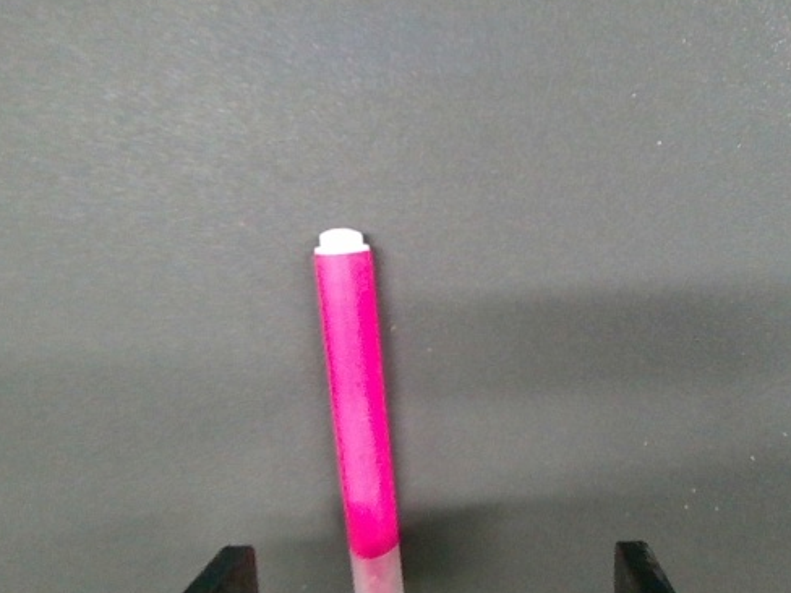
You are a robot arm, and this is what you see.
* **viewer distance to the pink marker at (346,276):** 7 inches
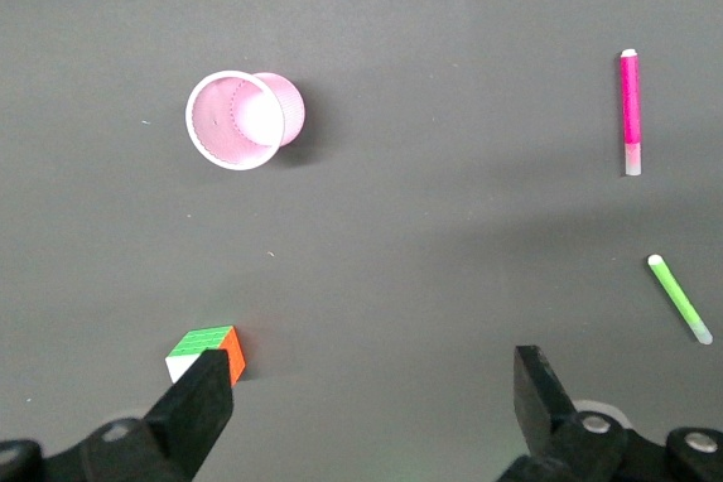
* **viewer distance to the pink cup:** 20 inches
